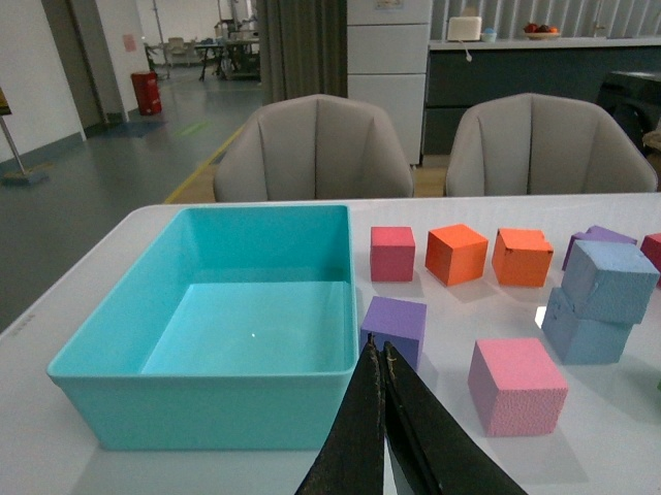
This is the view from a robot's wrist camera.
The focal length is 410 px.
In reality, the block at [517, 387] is 9.0 centimetres wide.
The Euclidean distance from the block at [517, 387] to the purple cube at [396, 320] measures 12.5 centimetres.
